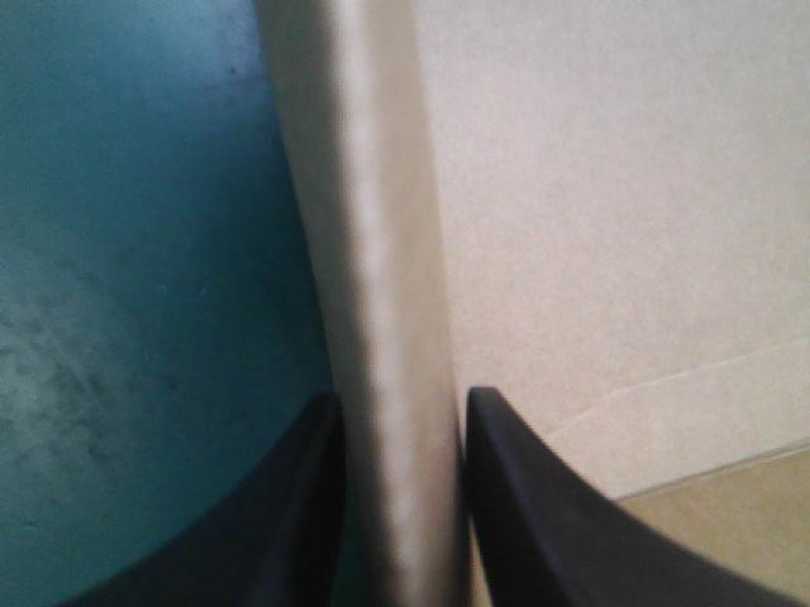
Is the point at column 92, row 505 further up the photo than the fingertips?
no

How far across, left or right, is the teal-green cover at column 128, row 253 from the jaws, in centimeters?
7.1cm to the left

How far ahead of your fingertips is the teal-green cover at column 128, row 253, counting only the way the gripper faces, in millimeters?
52mm

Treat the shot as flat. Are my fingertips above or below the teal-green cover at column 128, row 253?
below

